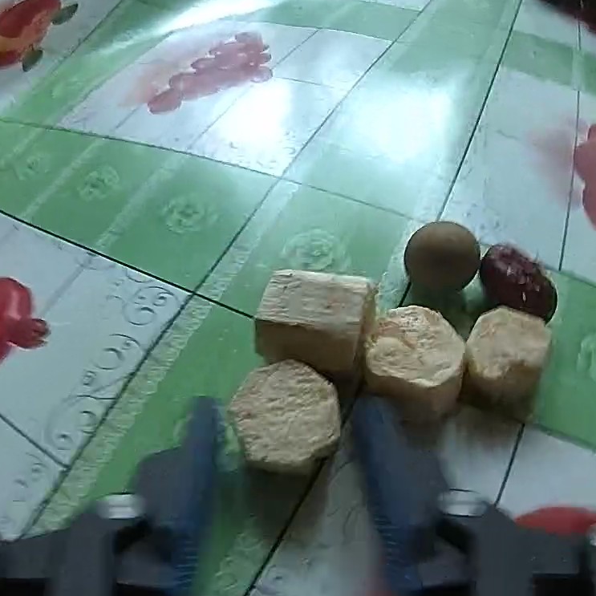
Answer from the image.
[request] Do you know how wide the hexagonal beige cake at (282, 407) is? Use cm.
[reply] 2.5 cm
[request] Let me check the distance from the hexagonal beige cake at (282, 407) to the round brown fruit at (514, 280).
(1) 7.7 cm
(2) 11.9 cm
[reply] (1) 7.7 cm
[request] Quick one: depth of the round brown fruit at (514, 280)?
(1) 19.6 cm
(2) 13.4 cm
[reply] (2) 13.4 cm
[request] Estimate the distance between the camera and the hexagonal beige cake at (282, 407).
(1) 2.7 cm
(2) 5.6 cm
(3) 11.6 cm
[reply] (3) 11.6 cm
